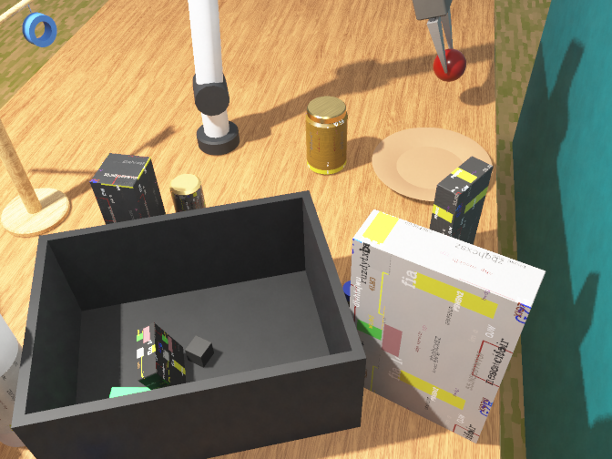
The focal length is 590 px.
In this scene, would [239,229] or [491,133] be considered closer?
[239,229]

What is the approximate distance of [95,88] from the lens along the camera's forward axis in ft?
4.694

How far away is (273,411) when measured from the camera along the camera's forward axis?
0.722 meters

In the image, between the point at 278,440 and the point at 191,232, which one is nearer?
the point at 278,440

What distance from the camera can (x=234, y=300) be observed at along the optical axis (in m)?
0.955

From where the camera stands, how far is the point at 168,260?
0.909 metres

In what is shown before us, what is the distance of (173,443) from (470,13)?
1399mm

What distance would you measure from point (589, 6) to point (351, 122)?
0.734 meters

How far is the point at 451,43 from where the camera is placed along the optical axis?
124.0 centimetres

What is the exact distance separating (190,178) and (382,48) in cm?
77.2

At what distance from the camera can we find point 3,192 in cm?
116.4

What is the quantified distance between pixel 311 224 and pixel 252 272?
0.183 meters

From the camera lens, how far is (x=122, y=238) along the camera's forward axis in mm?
855

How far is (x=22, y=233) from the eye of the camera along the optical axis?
3.491 feet

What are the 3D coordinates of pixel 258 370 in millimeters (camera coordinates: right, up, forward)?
(-55, -161, 672)

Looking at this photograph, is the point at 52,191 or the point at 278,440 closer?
the point at 278,440

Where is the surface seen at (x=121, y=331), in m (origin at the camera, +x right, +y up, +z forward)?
(-0.291, -0.160, 0.917)
